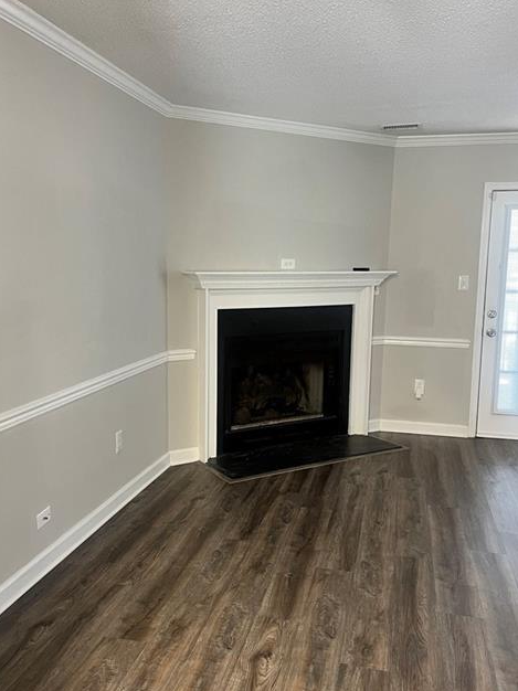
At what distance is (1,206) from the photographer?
86.7 inches

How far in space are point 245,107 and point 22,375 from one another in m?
2.34

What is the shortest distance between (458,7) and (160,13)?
1166 millimetres

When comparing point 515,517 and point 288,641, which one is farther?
point 515,517

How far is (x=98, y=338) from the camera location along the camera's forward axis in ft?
9.83

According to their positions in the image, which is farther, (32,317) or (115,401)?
(115,401)

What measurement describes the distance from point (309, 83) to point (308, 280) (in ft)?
4.77

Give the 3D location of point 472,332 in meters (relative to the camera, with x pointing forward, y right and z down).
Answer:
(4.72, 1.73, -0.10)

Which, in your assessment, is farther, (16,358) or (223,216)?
(223,216)

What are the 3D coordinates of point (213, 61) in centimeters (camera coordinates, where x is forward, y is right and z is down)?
(286, -23, -141)

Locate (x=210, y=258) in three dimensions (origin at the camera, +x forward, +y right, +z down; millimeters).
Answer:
(3986, -340, -603)

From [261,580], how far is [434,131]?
11.5 feet

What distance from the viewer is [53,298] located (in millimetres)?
2573

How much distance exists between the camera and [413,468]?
4050 mm

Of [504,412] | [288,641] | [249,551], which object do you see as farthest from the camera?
[504,412]

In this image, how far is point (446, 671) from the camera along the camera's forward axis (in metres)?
2.05

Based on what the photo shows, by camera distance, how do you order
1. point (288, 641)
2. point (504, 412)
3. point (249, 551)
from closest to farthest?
point (288, 641)
point (249, 551)
point (504, 412)

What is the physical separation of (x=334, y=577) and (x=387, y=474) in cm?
141

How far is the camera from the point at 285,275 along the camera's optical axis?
4126mm

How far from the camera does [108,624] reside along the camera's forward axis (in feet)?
7.37

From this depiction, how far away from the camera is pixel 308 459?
4124 millimetres

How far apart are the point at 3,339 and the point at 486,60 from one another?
2576mm

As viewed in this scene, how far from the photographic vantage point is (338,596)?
2.48 meters
